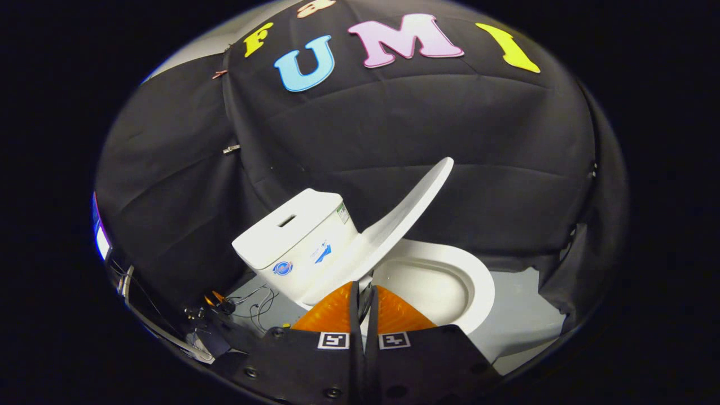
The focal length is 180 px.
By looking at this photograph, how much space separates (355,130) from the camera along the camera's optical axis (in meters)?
0.679

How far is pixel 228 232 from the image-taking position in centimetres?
99.6

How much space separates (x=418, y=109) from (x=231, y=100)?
1238 mm

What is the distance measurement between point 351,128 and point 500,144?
1.815 feet

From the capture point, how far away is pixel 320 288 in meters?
0.469

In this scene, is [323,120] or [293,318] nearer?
[323,120]

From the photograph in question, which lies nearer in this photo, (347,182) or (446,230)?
(446,230)

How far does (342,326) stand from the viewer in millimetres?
75

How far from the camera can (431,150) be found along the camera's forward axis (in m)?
0.581

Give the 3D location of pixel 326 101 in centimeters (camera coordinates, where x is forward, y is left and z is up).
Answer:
(65.5, 14.1, 48.2)

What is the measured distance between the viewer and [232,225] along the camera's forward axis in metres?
1.021

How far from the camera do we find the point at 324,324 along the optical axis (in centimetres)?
7.6

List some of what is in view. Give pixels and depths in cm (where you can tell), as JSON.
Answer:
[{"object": "bowl", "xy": [450, 281]}, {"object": "cloth wall", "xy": [394, 140], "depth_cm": 62.8}, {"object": "floor", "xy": [523, 315]}, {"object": "raised lid", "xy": [405, 214]}]

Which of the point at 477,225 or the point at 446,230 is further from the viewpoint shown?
the point at 446,230

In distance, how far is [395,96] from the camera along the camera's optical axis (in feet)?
1.729

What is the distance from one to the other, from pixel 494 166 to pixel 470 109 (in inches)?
8.95

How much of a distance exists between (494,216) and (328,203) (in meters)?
0.624

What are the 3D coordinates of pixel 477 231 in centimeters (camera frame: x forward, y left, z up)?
(65.3, -49.1, -13.4)
